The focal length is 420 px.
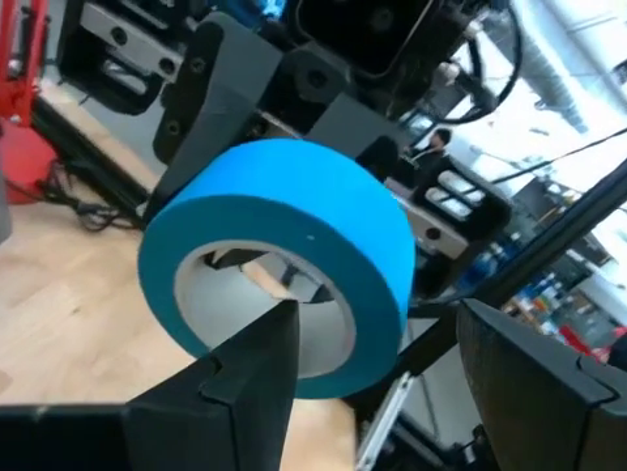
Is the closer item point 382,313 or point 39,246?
point 382,313

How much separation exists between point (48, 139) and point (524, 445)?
2.083 ft

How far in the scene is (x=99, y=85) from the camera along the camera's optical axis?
17.2 cm

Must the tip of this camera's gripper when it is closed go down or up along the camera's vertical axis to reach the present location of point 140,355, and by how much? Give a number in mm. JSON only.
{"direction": "down", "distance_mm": 99}

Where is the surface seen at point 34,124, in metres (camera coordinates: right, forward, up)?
(-0.357, 0.560, 0.141)

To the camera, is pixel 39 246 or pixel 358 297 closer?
pixel 358 297

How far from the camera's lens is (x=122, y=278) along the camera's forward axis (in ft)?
1.62

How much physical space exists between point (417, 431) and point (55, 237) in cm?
60.9

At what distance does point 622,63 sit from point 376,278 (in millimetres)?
4116

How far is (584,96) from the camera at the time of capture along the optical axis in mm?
3351

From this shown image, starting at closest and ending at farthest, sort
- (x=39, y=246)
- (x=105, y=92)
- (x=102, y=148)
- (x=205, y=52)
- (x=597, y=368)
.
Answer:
(x=597, y=368), (x=205, y=52), (x=105, y=92), (x=39, y=246), (x=102, y=148)

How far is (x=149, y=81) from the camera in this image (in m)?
0.18

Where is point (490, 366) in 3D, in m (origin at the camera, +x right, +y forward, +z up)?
(0.037, 0.085, -0.027)

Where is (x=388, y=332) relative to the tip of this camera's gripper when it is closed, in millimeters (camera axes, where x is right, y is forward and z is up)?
(-1, -22, 0)

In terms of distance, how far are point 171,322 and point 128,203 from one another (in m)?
0.53

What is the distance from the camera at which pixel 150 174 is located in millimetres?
708

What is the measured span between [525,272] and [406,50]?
1.592 ft

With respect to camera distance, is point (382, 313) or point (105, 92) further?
point (105, 92)

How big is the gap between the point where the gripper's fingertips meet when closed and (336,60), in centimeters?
10.3

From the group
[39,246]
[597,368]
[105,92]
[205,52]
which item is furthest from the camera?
[39,246]

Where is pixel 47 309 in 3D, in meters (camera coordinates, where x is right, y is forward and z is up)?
(-0.239, 0.391, -0.067)

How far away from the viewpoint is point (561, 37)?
3.33 metres

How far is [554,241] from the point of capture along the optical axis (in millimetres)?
548

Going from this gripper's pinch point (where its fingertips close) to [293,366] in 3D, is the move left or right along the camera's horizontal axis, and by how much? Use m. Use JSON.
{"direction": "left", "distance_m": 0.021}

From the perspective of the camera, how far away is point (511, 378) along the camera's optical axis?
7.7cm

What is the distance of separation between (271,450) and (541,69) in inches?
163.57

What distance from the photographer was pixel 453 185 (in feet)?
0.56
